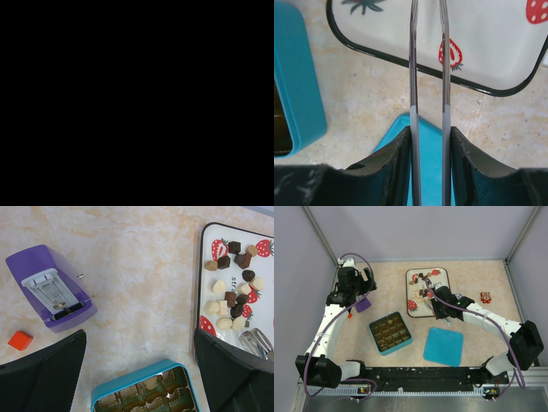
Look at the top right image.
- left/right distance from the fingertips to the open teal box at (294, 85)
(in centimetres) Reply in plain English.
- The horizontal offset in the image from the tool tip to the open teal box at (294, 85) is 16.2 centimetres left.
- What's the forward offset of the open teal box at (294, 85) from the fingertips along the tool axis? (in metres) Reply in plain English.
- The fingertips would come level with the open teal box at (294, 85) after a forward move of 0.074 metres.
